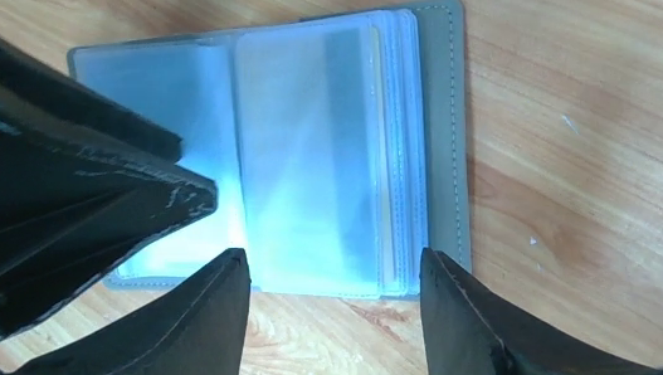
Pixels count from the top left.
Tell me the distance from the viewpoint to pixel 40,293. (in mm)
156
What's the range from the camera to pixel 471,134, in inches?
7.1
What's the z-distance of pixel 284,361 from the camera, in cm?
22.7
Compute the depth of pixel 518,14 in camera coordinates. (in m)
0.169
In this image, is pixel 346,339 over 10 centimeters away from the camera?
Yes
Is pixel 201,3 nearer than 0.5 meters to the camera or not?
Yes
